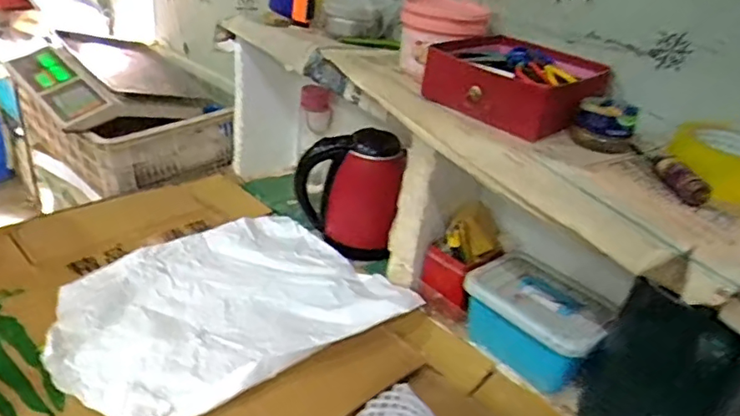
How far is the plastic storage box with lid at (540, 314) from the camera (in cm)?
83.3
